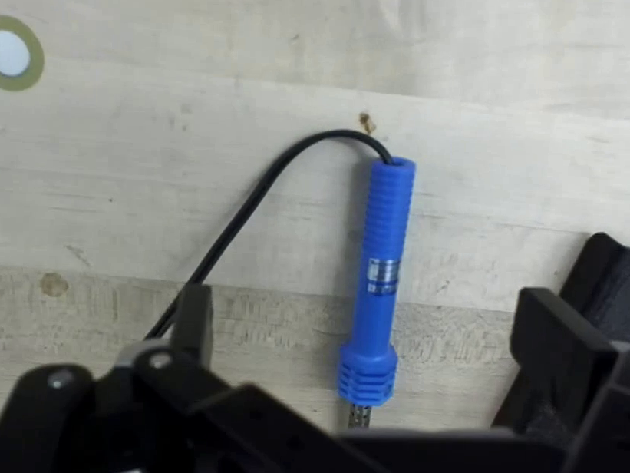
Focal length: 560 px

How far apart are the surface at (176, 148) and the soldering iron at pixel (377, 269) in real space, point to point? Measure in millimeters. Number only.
96

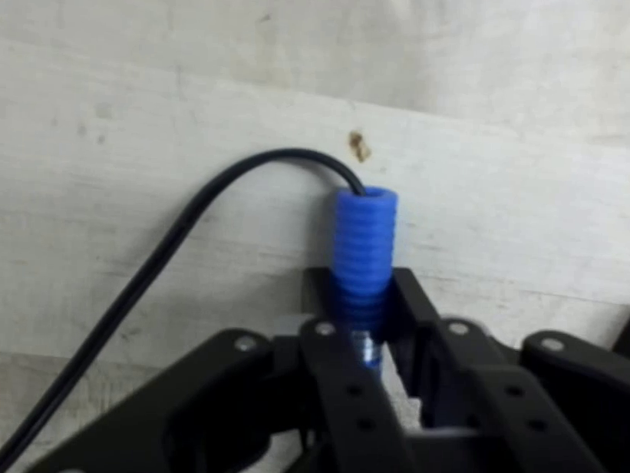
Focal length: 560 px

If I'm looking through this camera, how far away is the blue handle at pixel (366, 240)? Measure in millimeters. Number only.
156

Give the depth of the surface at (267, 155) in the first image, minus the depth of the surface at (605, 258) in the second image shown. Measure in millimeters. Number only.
38

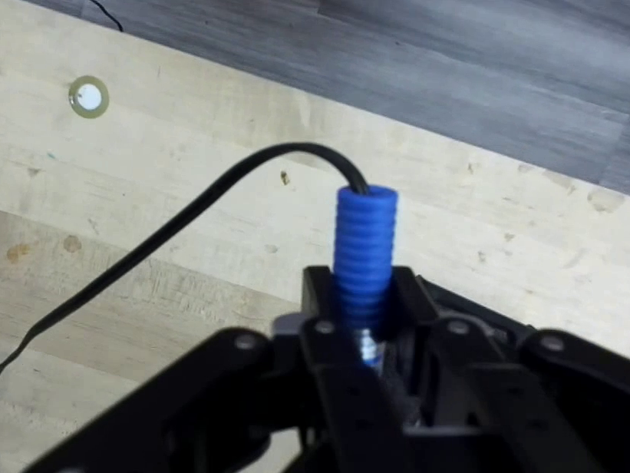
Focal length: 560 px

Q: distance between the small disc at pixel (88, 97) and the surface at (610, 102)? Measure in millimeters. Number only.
1253

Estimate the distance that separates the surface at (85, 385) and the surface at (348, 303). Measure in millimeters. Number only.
305

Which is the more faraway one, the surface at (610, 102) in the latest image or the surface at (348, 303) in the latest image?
surface at (610, 102) in the latest image

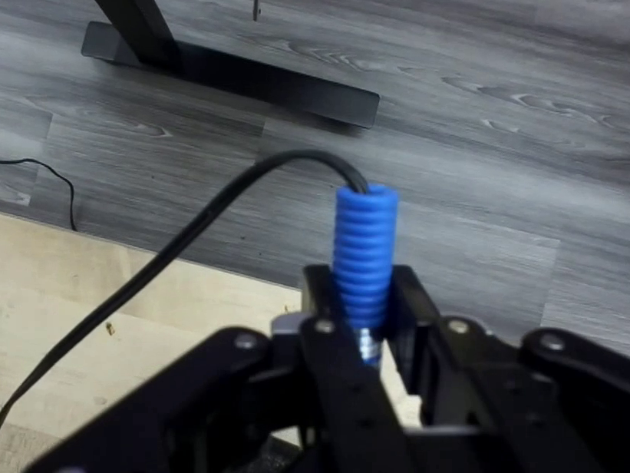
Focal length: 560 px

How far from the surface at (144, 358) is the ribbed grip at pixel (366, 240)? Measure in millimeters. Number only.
261

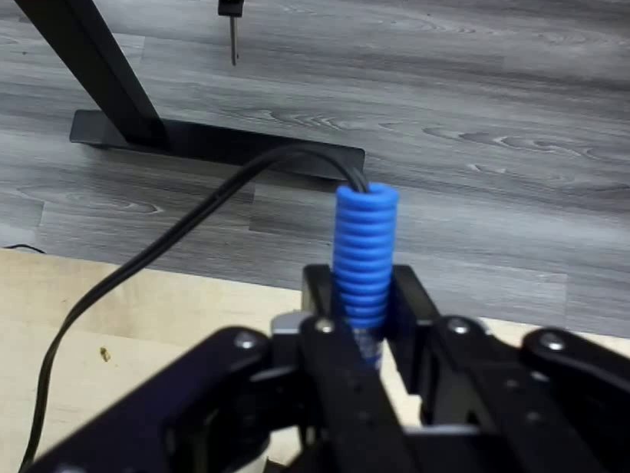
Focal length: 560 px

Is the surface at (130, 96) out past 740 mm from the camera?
yes

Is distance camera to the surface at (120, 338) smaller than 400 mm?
yes

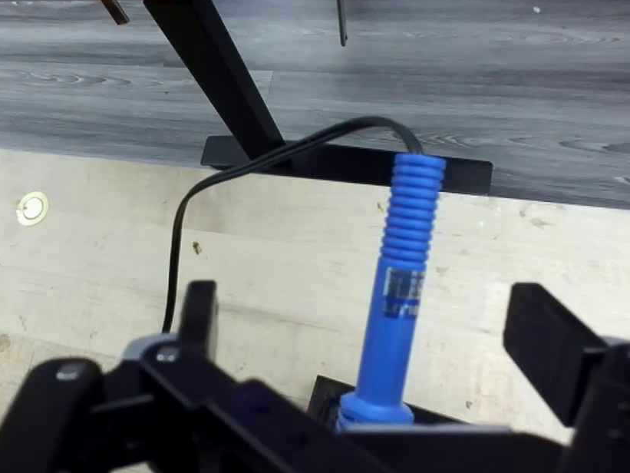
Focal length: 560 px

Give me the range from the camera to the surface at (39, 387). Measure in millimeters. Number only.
99

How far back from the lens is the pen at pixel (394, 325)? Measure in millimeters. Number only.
195

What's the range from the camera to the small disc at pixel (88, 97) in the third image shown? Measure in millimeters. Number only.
356

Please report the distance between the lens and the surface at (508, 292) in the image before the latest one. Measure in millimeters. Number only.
1303

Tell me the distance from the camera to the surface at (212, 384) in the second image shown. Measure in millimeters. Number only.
104

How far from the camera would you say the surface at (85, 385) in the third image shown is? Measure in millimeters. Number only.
394

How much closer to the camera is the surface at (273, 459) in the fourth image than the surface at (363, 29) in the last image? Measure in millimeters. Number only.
1145

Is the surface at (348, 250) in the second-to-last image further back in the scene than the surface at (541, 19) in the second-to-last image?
no

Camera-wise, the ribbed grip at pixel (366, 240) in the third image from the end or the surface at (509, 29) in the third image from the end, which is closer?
ribbed grip at pixel (366, 240) in the third image from the end

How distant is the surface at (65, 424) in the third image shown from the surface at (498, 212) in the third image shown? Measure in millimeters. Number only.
342

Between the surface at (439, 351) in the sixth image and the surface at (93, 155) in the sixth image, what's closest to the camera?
surface at (439, 351) in the sixth image

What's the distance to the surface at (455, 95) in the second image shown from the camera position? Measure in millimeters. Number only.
162

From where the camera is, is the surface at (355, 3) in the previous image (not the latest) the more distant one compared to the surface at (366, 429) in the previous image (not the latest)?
yes

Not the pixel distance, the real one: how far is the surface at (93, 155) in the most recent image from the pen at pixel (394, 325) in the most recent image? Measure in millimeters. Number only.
1505

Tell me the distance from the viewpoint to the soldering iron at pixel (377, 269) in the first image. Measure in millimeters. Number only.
234

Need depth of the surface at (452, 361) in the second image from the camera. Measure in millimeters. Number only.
119

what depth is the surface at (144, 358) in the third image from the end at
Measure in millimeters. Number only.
370

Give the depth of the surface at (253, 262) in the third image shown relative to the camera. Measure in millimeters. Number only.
383

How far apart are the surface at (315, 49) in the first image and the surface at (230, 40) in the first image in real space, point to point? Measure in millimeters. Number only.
31

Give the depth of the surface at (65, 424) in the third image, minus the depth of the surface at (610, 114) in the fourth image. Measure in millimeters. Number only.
-965

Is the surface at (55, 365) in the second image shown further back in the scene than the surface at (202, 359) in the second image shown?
yes

